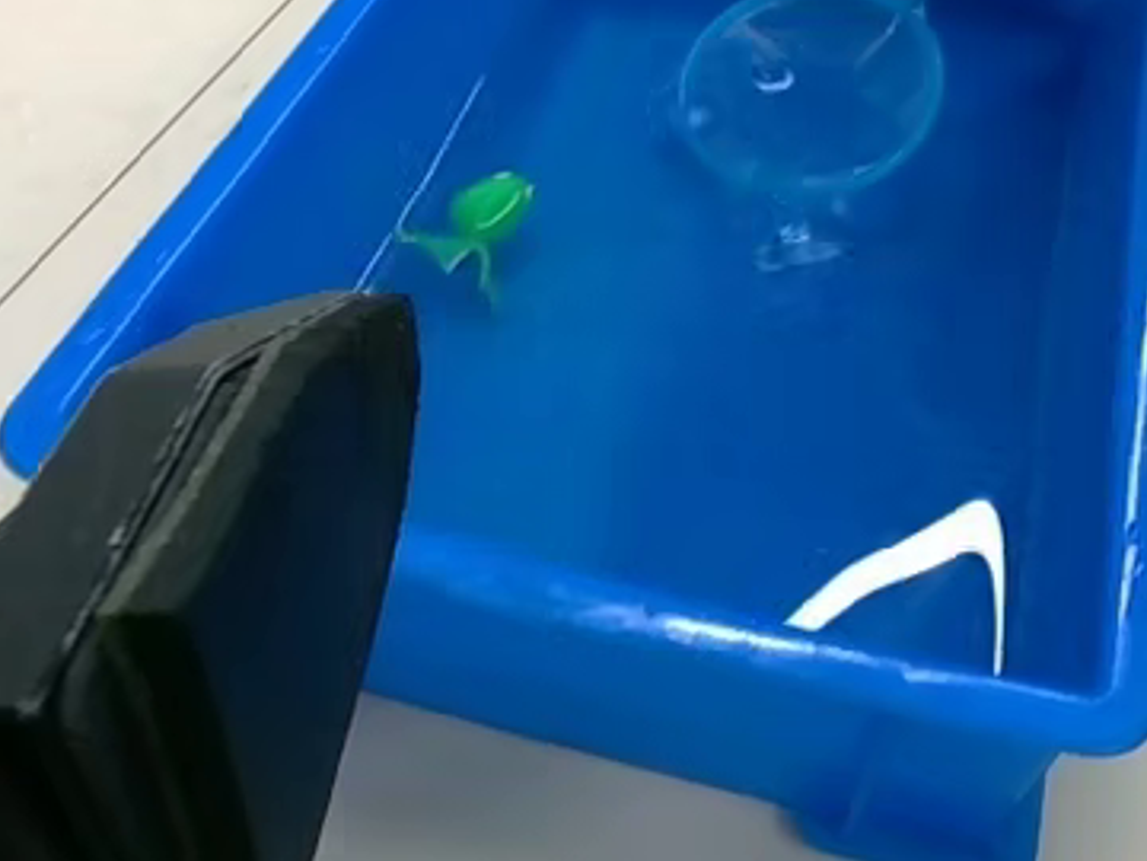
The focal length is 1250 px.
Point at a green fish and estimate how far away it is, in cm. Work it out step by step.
Location: (485, 212)
Opposite edges: (444, 272), (509, 174)
Size in pixels = √((509 - 444)² + (272 - 174)²) = 118 px
Real size ≈ 3.1 cm
Depth = focal length · real size / size in pixels = 1250 · 3.1 / 118 = 32.8 cm
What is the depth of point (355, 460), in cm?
8.1
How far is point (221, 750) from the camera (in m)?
0.06
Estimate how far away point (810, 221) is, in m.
0.32
